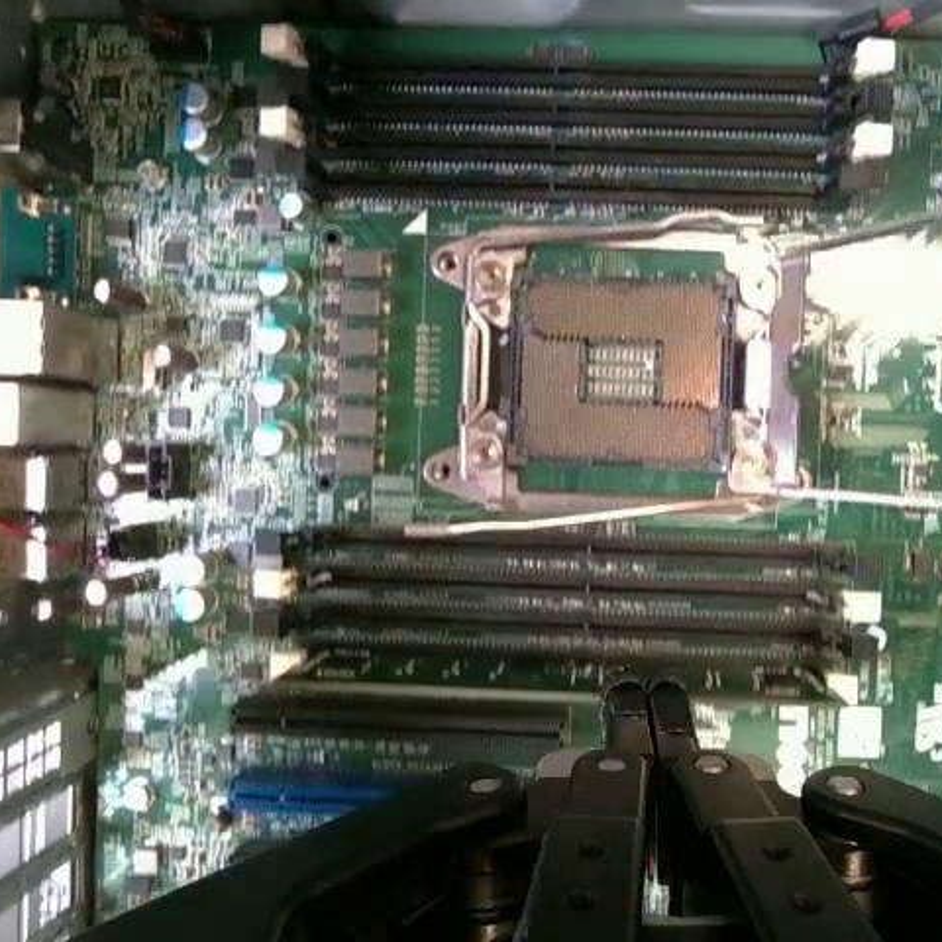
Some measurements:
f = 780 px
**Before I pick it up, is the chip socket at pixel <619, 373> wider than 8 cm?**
no

